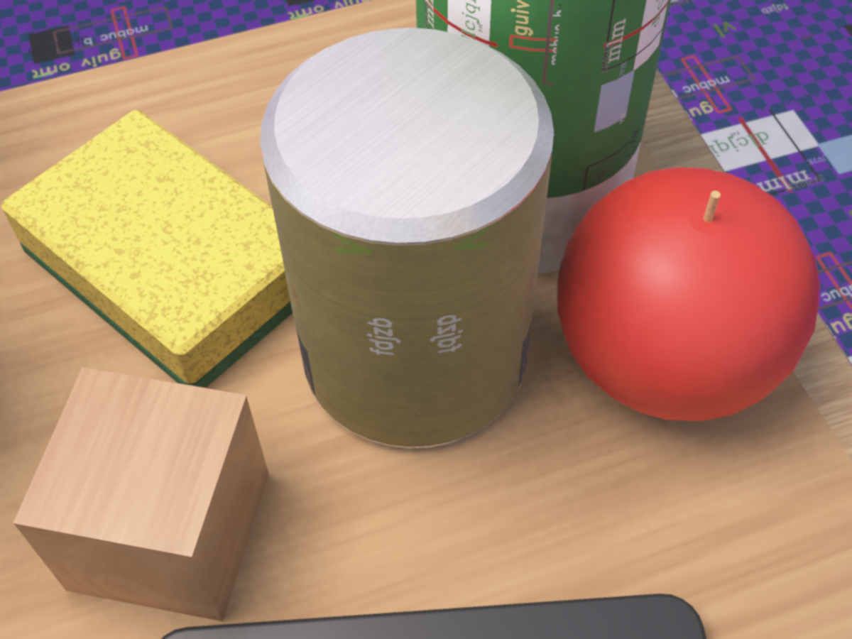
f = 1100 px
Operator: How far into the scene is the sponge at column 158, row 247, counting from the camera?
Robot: 35.7 centimeters.
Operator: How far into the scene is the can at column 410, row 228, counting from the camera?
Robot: 25.5 centimeters.
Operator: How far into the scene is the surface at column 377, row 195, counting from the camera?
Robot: 25.9 centimeters.
